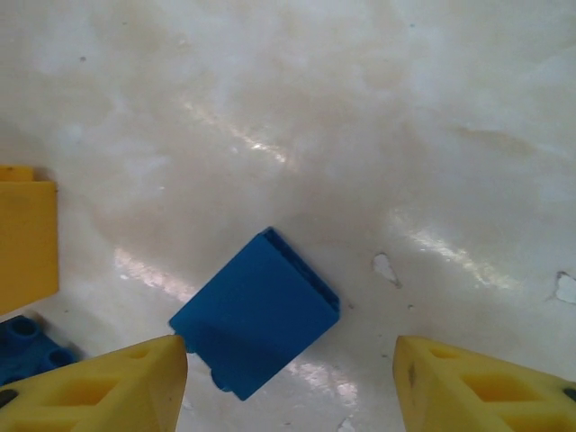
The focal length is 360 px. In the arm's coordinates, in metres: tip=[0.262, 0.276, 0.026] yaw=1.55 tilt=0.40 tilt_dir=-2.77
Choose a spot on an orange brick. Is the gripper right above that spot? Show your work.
Orange brick: at (25, 234)
Spot straight below the gripper: (290, 353)
Offset right in the image: about -0.080 m
Offset up in the image: about 0.030 m
Image right, in the arm's axes = (cos(yaw), sin(yaw)) = (cos(1.55), sin(1.55)) = (0.021, 1.000)
Image up, in the arm's axes = (-sin(yaw), cos(yaw)) = (-1.000, 0.021)
Move = offset right * image right + offset up * image up = -0.080 * (0.021, 1.000) + 0.030 * (-1.000, 0.021) = (-0.032, -0.079) m
Goal = tip + move = (0.262, 0.276) + (-0.032, -0.079) = (0.230, 0.197) m
Distance to move = sqrt((-0.032)^2 + (-0.079)^2) = 0.085 m
Lined up (within 0.02 m)? 0.085 >= 0.02, so no
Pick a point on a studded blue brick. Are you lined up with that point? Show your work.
Studded blue brick: at (27, 346)
Spot straight below the gripper: (290, 353)
Offset right in the image: about -0.086 m
Offset up in the image: about -0.007 m
Image right, in the arm's axes = (cos(yaw), sin(yaw)) = (cos(1.55), sin(1.55)) = (0.021, 1.000)
Image up, in the arm's axes = (-sin(yaw), cos(yaw)) = (-1.000, 0.021)
Move = offset right * image right + offset up * image up = -0.086 * (0.021, 1.000) + (-0.007) * (-1.000, 0.021) = (0.005, -0.086) m
Goal = tip + move = (0.262, 0.276) + (0.005, -0.086) = (0.267, 0.190) m
Distance to move = sqrt(0.005^2 + (-0.086)^2) = 0.086 m
Lined up (within 0.02 m)? 0.086 >= 0.02, so no
